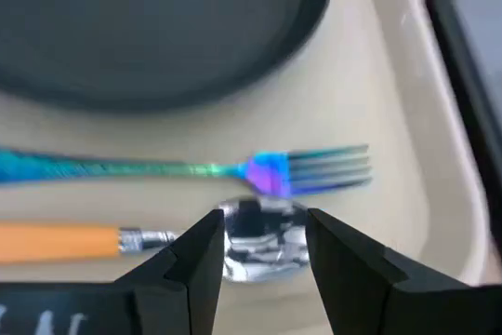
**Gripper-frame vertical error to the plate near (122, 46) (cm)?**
It's 6.1 cm up.

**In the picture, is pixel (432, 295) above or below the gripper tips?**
Pixel (432, 295) appears below the gripper tips in the picture.

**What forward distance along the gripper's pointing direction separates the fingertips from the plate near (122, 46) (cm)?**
Something like 9.0 cm.

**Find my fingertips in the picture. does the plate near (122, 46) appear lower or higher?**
The plate near (122, 46) is higher in the picture.

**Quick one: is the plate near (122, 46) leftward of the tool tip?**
yes

